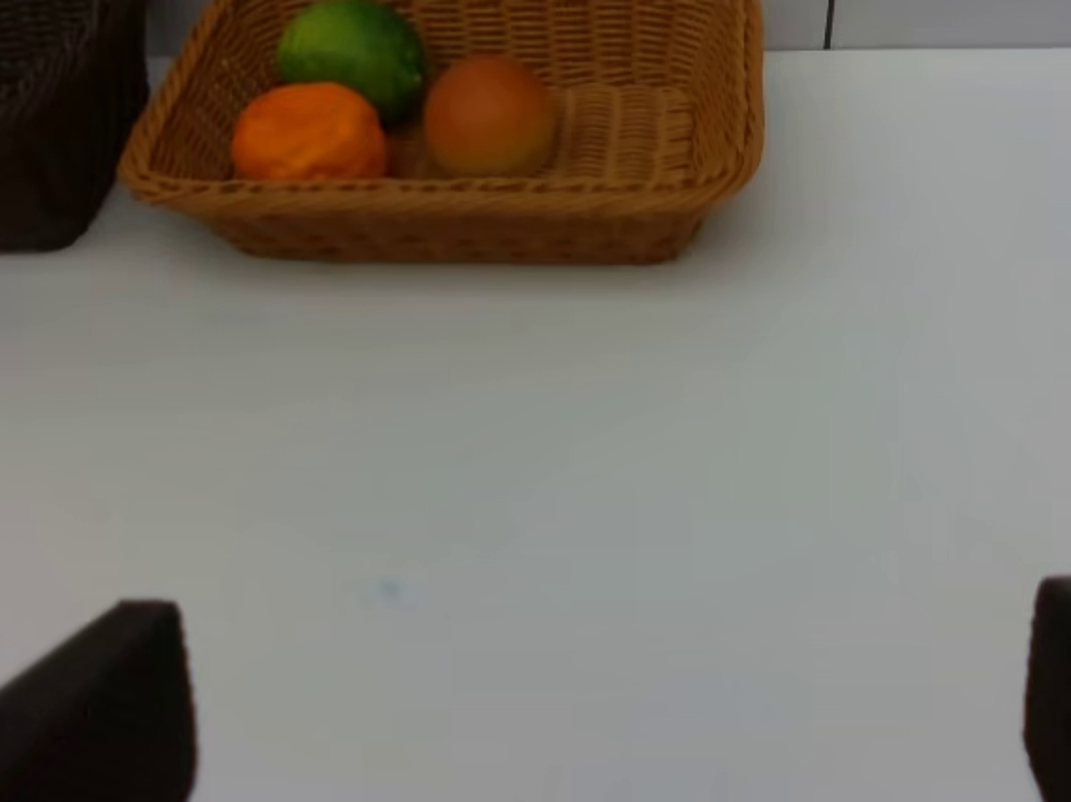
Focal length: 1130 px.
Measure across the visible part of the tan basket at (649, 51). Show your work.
Actual span: about 29.1 cm
Edge pixels: (145, 113), (761, 113)
Span in the image = 761 - 145 = 616 px
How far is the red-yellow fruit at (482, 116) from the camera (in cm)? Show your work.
Actual span: about 6.5 cm
Edge pixels: (425, 116), (555, 116)
Span in the image = 555 - 425 = 130 px
Depth = focal length * actual span / span in the image = 1130 * 6.5 / 130 = 56.5 cm
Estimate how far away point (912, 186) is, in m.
0.574
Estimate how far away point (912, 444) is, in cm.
46.3
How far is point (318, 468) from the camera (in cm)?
48.4
